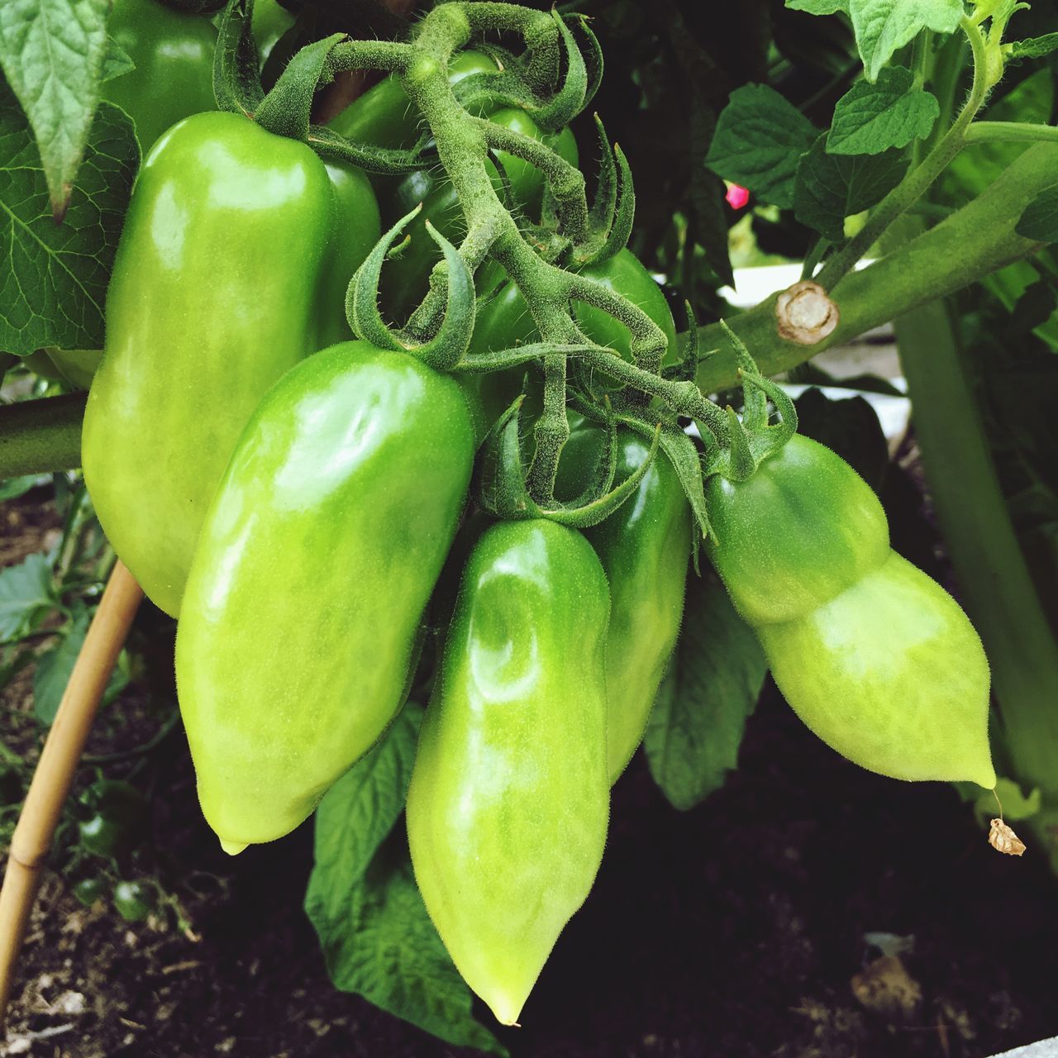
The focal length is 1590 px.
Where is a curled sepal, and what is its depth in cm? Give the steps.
Location: (514, 489)
Endpoints: (478, 468), (628, 498)
Size in pixels = sqrt((628 - 478)^2 + (498 - 468)^2) = 153 px
True size: about 2.9 cm
Distance = focal length * true size / size in pixels = 1590 * 2.9 / 153 = 30.1 cm
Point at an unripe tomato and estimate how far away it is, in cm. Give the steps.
Location: (513, 758)
Endpoints: (496, 1016), (539, 525)
Size in pixels = sqrt((539 - 496)^2 + (1016 - 525)^2) = 493 px
True size: about 8.9 cm
Distance = focal length * true size / size in pixels = 1590 * 8.9 / 493 = 28.7 cm
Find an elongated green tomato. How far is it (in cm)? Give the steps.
Location: (316, 579)
Endpoints: (227, 850), (393, 355)
Size in pixels = sqrt((393 - 227)^2 + (850 - 355)^2) = 522 px
True size: about 9.2 cm
Distance = focal length * true size / size in pixels = 1590 * 9.2 / 522 = 28.0 cm
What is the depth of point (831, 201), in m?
0.385
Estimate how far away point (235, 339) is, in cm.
30.5
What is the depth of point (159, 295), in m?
0.305
